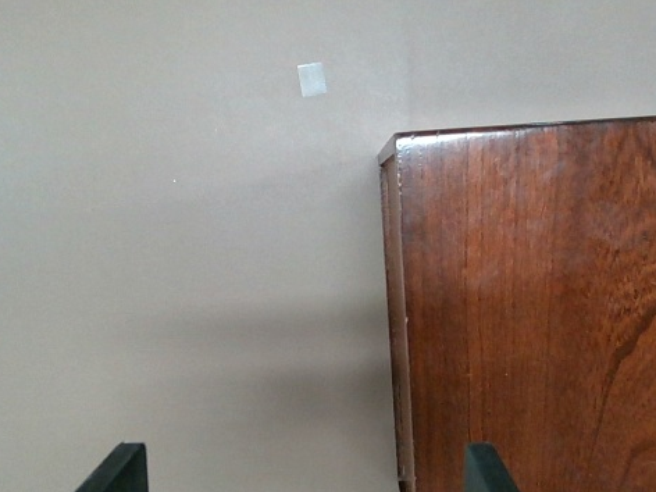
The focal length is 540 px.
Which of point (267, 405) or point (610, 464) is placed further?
point (267, 405)

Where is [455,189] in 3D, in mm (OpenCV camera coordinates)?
(76, -34, 323)

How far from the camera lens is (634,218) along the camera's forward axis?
1.053 feet

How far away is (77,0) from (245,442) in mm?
468

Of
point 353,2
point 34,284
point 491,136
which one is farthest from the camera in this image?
point 34,284

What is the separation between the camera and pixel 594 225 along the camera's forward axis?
32.2 centimetres

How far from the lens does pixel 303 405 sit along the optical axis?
555 millimetres

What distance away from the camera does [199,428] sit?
0.561 meters

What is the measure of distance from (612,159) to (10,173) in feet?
1.753

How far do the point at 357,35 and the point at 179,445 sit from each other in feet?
1.486

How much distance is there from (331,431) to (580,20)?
1.561ft

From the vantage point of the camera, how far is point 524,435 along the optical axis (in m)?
0.336

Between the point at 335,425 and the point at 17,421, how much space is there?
33.5 cm

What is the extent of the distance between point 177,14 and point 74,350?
351mm

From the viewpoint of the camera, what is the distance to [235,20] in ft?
1.703

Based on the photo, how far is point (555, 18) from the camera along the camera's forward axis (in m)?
0.512

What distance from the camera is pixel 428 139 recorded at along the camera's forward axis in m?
0.321

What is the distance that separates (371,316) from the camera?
21.41 inches

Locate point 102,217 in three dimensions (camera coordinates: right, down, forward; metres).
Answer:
(-0.225, -0.028, 0.542)

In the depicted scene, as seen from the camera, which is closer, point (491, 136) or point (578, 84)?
point (491, 136)

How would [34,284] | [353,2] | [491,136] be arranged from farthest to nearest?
1. [34,284]
2. [353,2]
3. [491,136]

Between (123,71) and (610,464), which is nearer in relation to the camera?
(610,464)

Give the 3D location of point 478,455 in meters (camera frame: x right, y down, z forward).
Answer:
(0.039, 0.055, 0.138)
